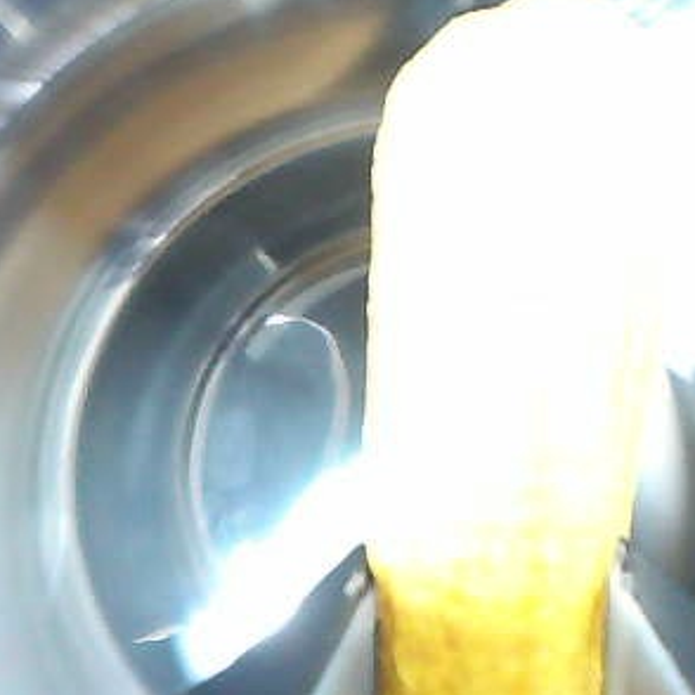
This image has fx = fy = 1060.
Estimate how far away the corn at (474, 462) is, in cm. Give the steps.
Actual size ≈ 3.0 cm
Edges: (376, 459), (636, 468)
Apparent size = √((636 − 376)² + (468 − 459)²) = 260 px
Distance = focal length × actual size / apparent size = 1060 × 3.0 / 260 = 12.2 cm
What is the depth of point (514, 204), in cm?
11.3
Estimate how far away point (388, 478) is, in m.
0.12
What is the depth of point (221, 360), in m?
0.29
